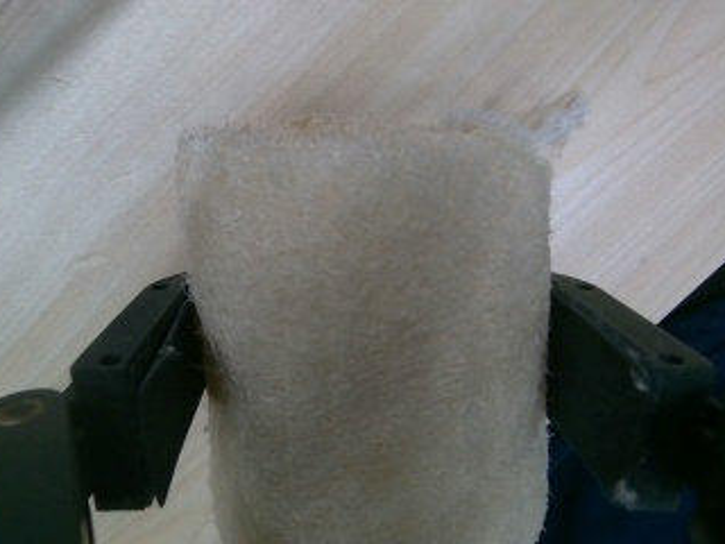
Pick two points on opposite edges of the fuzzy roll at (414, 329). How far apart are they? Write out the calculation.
Actual span ≈ 5.7 cm
Edges: (202, 329), (544, 329)
Apparent span = 544 - 202 = 342 px
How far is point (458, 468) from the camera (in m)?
0.08
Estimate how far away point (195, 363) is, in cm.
8.7
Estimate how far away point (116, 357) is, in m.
0.07
